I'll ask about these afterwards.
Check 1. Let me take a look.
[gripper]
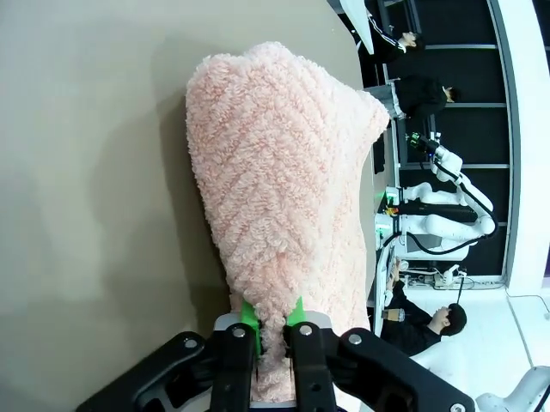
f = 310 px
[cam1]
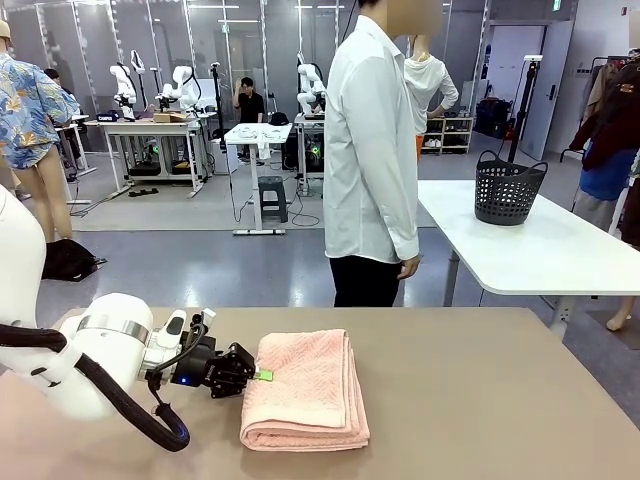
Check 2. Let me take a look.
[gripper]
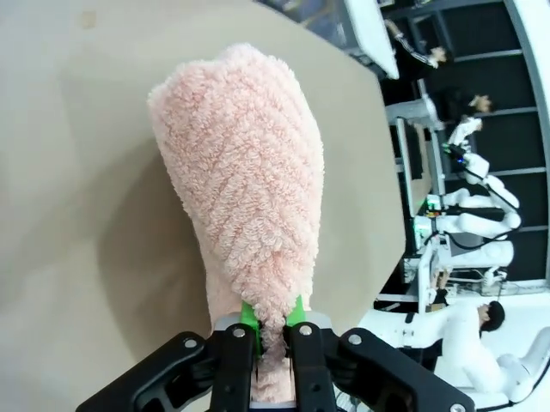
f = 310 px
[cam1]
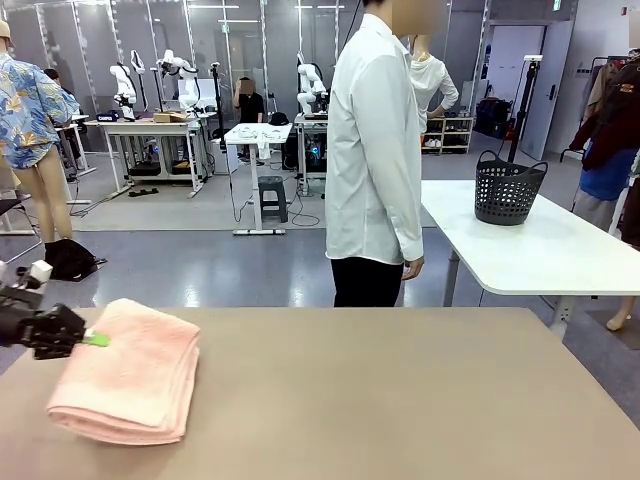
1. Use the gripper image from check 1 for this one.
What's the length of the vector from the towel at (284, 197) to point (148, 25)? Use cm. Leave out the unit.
9.7
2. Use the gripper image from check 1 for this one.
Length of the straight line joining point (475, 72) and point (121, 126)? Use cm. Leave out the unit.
463.4
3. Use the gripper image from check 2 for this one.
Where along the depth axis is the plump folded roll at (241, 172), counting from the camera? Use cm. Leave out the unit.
11.8
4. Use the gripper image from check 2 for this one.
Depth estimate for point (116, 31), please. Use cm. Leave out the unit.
21.0
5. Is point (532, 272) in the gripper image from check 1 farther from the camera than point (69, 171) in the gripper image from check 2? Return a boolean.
true
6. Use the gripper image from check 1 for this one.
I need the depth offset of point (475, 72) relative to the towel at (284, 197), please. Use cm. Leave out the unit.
317.1
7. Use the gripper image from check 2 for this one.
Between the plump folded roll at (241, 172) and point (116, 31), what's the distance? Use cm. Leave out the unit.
20.7
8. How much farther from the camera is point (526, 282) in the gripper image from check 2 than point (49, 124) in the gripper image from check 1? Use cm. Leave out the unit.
338.7
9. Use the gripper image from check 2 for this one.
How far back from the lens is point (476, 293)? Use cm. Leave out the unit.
410.9
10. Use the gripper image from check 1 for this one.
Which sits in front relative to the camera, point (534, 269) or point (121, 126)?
point (121, 126)
